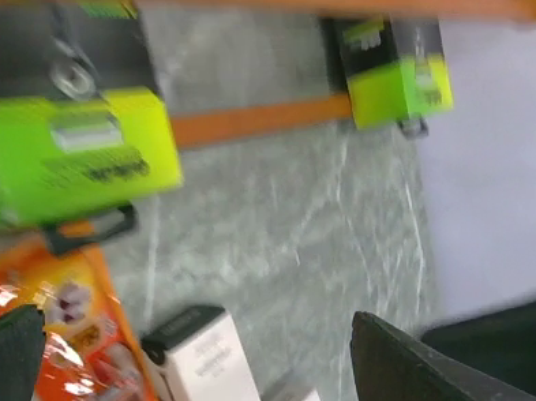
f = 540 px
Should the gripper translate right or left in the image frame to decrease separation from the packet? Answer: Left
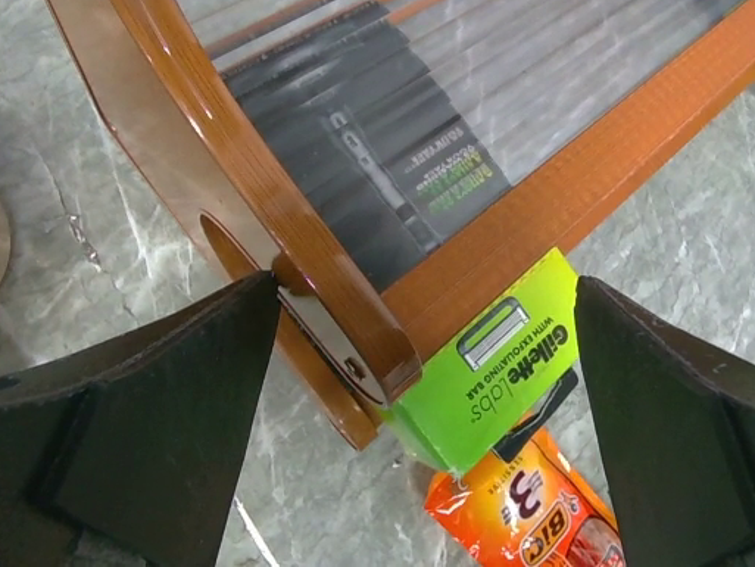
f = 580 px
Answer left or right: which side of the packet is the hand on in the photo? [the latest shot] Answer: Left
